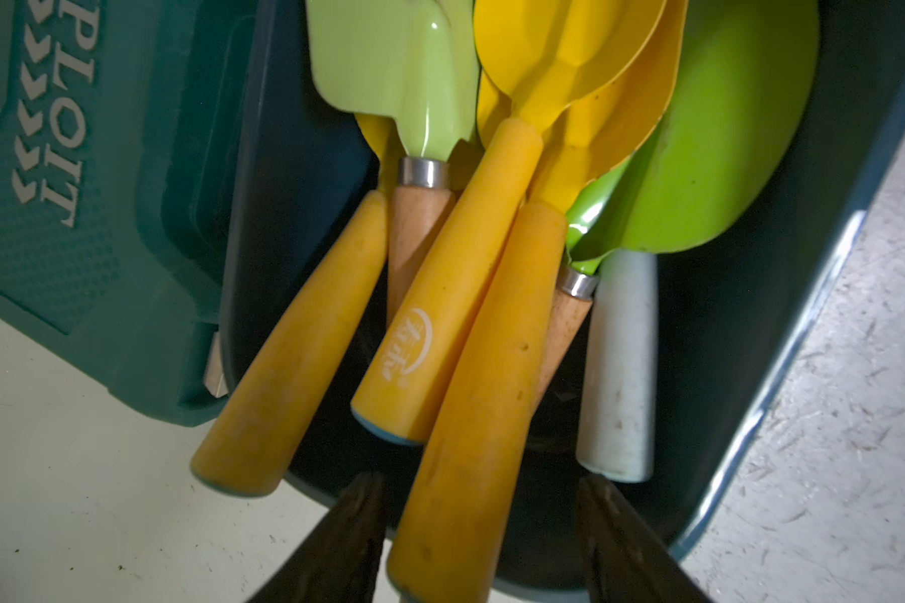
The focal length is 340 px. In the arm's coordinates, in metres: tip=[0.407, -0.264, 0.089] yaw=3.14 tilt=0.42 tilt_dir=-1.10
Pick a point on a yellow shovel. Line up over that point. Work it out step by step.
Yellow shovel: at (554, 48)
Spot straight below the gripper: (482, 490)
Error right in the image ≈ 0.019 m
Error up in the image ≈ 0.131 m
Image right, in the arm's axes = (cos(yaw), sin(yaw)) = (cos(3.14), sin(3.14)) = (-1.000, 0.002)
Image up, in the arm's axes = (-sin(yaw), cos(yaw)) = (-0.002, -1.000)
Move = error right * image right + error up * image up = 0.019 * (-1.000, 0.002) + 0.131 * (-0.002, -1.000) = (-0.019, -0.131) m
New position = tip + move = (0.407, -0.264) + (-0.019, -0.131) = (0.388, -0.395) m
Length of the move = sqrt((-0.019)^2 + (-0.131)^2) = 0.132 m
Lined up to begin with (within 0.02 m)? 0.132 >= 0.02, so no
